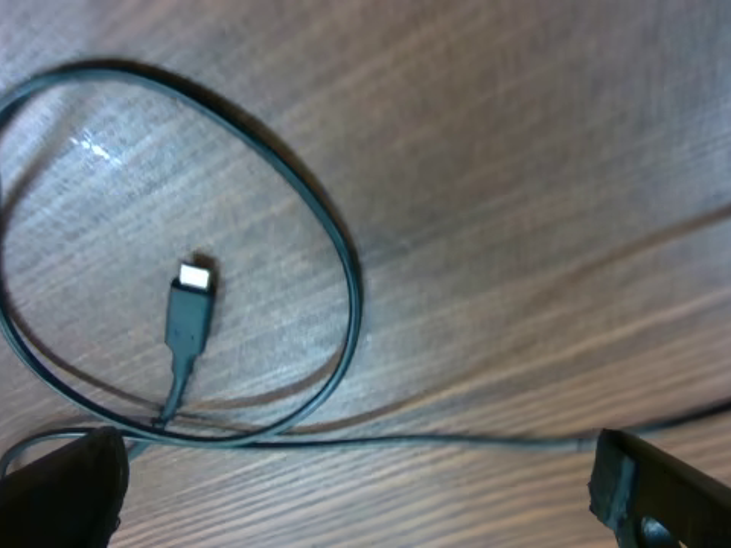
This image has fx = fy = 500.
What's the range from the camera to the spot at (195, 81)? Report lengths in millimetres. 111
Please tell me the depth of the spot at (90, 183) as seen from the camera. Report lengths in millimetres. 127
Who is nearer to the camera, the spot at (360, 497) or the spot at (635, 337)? spot at (635, 337)
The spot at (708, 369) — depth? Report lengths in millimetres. 144
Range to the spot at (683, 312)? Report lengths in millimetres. 134
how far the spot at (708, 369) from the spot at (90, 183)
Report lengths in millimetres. 181
